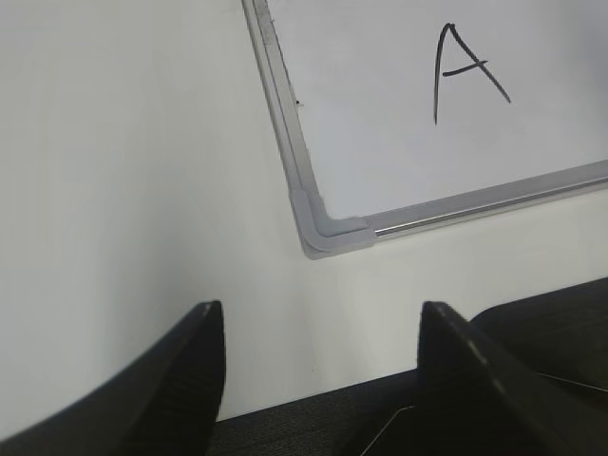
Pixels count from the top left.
[request] Tell me if the spot at (6, 294) is farther away than the spot at (449, 20). (Y/N)
[reply] N
[request] Given the spot at (148, 173) and the spot at (245, 395), return the one farther from the camera.
[reply] The spot at (148, 173) is farther.
[request] Measure the straight-line distance from the spot at (6, 294) to the spot at (586, 248). Give it in mm.
[reply] The distance is about 378 millimetres.
